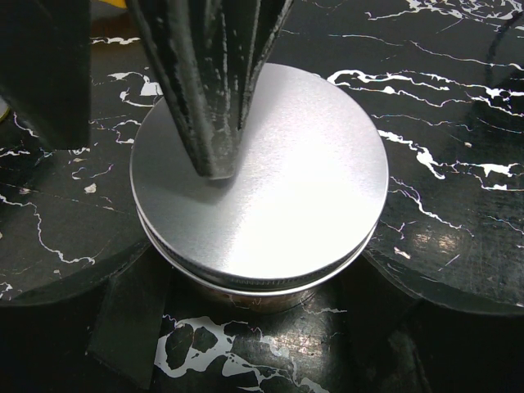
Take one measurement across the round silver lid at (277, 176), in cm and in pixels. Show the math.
Actual size ≈ 7.8 cm
Edge pixels: (143, 224), (381, 141)
Size in the image = √((381 − 143)² + (224 − 141)²) = 252 px
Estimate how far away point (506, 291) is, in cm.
14.7
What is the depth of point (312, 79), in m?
0.12
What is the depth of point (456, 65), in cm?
22.4
